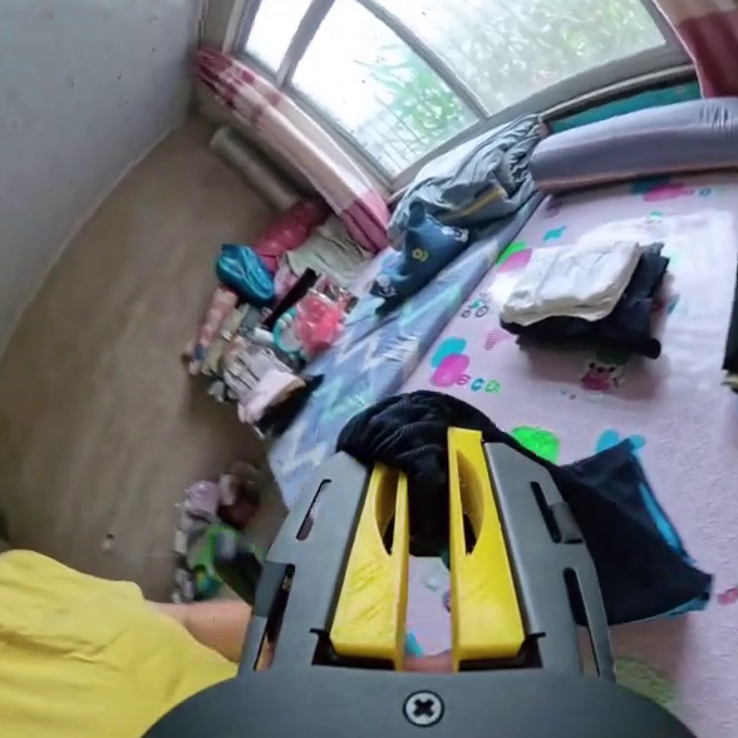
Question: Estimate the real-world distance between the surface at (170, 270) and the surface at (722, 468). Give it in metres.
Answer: ~3.69 m.

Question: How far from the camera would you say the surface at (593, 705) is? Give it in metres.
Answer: ~0.03 m.

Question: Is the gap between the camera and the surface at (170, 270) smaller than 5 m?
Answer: Yes.

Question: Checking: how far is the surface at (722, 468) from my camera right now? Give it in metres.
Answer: ~0.35 m.

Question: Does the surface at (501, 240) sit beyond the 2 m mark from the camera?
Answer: No.

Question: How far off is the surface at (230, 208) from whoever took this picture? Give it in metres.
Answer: ~3.13 m.

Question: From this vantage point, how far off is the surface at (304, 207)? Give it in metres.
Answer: ~3.04 m.

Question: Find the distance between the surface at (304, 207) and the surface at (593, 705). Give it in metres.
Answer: ~3.42 m.

